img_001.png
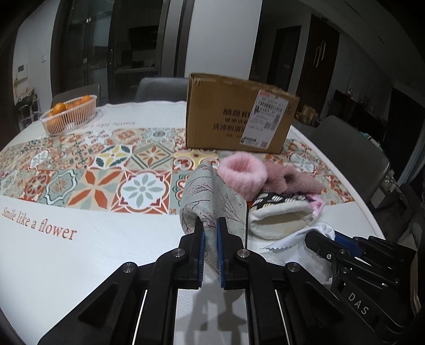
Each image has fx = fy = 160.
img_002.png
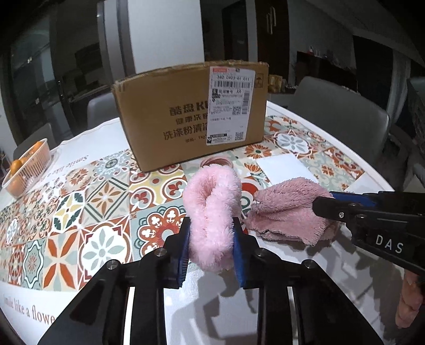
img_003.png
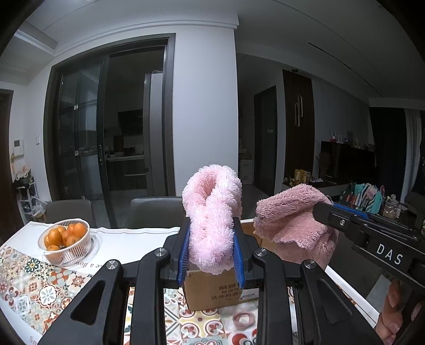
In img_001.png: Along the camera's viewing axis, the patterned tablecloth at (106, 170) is twenty-six centimetres out.
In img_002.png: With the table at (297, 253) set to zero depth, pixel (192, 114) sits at seven centimetres.
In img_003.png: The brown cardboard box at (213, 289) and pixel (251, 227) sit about twenty centimetres from each other.
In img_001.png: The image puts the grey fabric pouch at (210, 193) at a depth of thirteen centimetres.
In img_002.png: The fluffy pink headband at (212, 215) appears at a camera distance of eleven centimetres.
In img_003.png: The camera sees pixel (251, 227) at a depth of forty-one centimetres.
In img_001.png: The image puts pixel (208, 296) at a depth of fourteen centimetres.
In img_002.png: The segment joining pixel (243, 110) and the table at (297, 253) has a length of twenty-two centimetres.
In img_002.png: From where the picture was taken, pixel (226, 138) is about twenty-six centimetres away.
